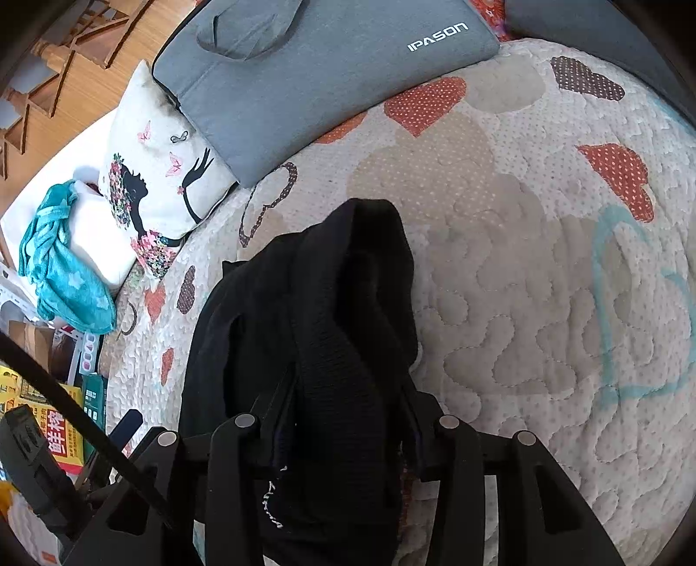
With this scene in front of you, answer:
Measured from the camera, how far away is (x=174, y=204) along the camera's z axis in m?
0.355

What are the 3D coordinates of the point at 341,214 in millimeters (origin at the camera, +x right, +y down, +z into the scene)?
(-1, -36, 108)

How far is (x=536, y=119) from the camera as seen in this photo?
118mm

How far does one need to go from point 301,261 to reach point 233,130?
29.1cm

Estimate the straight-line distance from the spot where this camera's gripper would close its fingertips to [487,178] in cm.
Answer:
13.9

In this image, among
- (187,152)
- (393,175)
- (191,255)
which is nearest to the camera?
(393,175)

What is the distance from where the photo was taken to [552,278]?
0.097 metres

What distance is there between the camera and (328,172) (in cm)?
22.9

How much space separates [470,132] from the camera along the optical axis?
0.491 feet

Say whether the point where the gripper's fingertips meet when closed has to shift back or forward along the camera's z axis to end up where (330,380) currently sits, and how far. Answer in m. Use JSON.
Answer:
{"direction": "back", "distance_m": 0.041}

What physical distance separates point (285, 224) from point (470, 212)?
0.540ft

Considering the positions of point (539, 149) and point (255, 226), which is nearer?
point (539, 149)

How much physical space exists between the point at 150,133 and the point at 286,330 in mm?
445

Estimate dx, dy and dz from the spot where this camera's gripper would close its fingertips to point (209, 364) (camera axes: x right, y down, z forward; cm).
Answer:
(-8.3, 0.3, 1.7)

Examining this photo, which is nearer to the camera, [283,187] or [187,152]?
[283,187]

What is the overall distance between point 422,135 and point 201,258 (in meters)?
0.349

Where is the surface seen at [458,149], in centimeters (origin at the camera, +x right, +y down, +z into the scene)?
(7.9, -10.4, 15.2)

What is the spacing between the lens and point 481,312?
113 millimetres

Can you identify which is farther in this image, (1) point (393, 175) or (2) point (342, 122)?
(2) point (342, 122)

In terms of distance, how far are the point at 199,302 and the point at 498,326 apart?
351mm

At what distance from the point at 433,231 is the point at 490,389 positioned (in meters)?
0.090

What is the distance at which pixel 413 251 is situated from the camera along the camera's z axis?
5.75 inches

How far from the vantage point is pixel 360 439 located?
0.248ft

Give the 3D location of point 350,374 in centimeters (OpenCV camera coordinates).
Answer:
(0.2, 2.4, 8.4)

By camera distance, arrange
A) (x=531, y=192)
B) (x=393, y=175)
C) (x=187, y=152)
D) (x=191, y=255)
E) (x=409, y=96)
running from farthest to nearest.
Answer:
1. (x=191, y=255)
2. (x=187, y=152)
3. (x=409, y=96)
4. (x=393, y=175)
5. (x=531, y=192)

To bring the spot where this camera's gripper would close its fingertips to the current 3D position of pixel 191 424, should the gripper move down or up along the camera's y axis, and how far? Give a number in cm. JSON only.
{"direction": "down", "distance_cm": 5.5}

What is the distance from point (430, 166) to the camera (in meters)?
0.160
